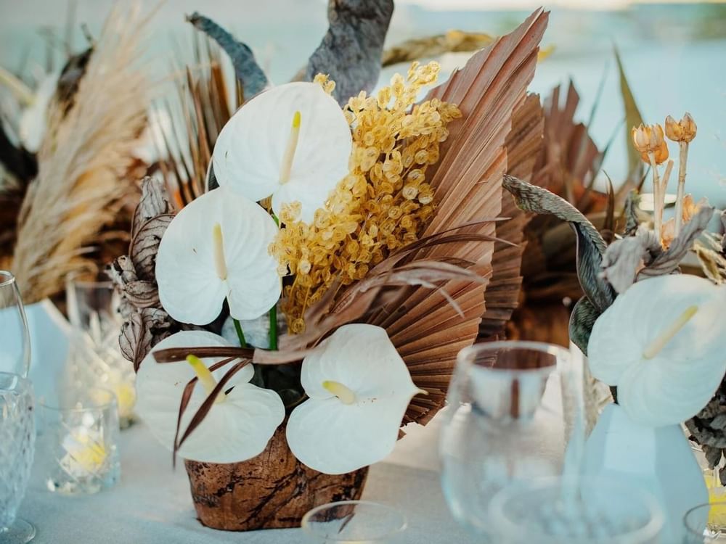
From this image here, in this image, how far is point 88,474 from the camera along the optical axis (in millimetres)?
658

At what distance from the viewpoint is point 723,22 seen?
6.88 feet

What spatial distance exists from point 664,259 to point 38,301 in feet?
2.49

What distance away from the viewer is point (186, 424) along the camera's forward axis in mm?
500

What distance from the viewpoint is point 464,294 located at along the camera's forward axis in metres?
0.53

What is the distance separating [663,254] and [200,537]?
0.36 meters

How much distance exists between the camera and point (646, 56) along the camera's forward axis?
213 centimetres

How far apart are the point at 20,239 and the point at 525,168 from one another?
24.0 inches

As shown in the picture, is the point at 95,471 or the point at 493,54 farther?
the point at 95,471

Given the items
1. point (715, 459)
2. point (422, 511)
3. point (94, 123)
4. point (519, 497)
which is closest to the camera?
point (519, 497)

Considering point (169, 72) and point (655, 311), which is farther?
point (169, 72)

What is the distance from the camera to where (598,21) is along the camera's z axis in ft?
7.11

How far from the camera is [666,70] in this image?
2.11 m

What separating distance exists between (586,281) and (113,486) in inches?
16.3

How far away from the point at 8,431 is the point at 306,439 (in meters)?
0.22

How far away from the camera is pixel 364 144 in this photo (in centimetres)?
52

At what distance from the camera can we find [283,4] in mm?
2289

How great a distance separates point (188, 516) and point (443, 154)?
12.8 inches

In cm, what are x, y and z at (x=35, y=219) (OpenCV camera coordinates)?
(-37, -6, 94)

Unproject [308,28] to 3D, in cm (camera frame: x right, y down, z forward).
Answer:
(-15, -68, 229)

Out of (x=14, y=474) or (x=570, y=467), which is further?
(x=14, y=474)

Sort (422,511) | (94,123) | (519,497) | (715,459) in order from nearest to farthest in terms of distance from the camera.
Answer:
(519,497), (715,459), (422,511), (94,123)

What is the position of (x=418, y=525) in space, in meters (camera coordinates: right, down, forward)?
(0.04, 0.18, 0.59)
